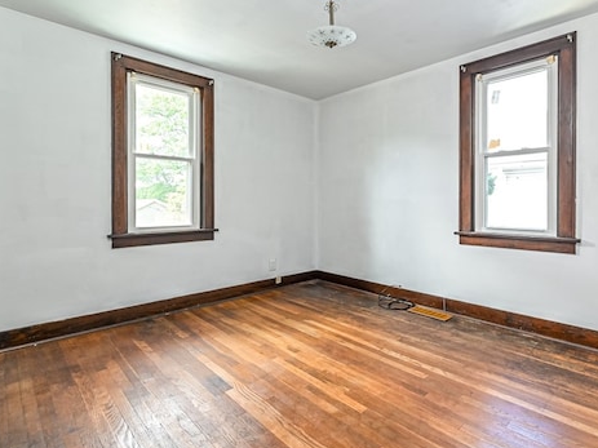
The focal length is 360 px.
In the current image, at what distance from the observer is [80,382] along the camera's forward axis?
241 cm

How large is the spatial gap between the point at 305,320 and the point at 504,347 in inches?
68.0

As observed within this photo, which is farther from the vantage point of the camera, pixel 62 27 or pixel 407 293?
pixel 407 293

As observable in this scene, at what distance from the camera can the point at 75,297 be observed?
3.32 meters

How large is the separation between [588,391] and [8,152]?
433cm

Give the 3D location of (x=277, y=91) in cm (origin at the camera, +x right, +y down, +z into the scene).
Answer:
(-26, -170, 468)

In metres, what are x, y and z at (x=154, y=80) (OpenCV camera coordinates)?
(-1.40, -1.41, 3.73)

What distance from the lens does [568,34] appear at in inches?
105

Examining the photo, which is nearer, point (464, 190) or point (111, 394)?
point (111, 394)

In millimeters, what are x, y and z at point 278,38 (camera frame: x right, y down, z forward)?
(-163, -1624, 3205)

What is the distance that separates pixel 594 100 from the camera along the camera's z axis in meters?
2.55

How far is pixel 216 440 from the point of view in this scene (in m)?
1.75

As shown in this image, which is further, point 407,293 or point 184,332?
point 407,293

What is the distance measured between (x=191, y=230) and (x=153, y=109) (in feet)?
4.16

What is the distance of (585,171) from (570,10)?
1.21 meters

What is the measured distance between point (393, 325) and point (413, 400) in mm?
1255

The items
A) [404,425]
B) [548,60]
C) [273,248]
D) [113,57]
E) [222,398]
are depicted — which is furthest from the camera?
[273,248]

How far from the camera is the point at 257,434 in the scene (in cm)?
178

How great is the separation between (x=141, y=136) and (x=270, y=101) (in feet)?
5.42

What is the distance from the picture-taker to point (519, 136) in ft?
10.00

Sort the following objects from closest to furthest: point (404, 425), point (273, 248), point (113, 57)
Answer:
point (404, 425) → point (113, 57) → point (273, 248)

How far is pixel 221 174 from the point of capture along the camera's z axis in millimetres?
4198

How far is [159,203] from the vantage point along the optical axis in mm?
3838
